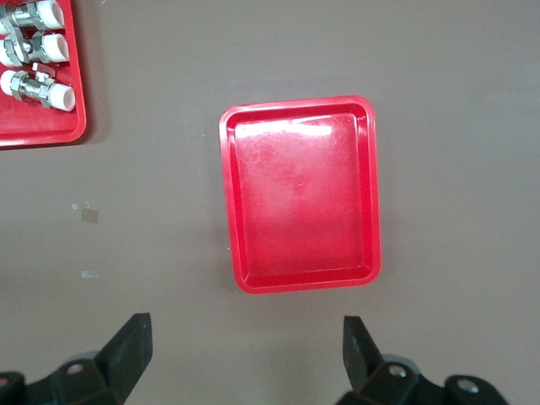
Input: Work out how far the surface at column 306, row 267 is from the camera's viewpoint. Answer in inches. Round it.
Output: 24
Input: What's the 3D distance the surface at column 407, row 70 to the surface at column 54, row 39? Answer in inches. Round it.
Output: 23
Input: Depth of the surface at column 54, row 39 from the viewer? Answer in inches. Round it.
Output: 20
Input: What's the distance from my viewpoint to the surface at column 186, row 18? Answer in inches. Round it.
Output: 22
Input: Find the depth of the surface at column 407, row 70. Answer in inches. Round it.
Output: 22
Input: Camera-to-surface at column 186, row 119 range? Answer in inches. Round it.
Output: 23
